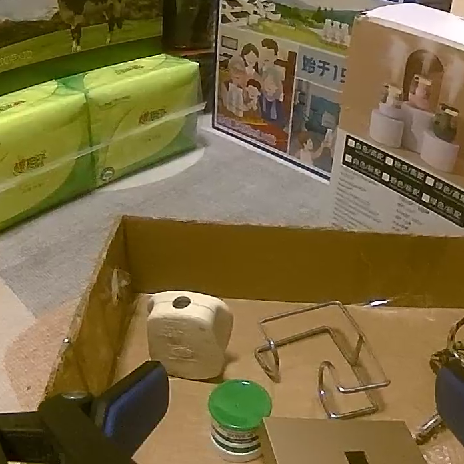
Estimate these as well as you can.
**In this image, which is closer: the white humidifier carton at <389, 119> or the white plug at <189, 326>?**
The white plug

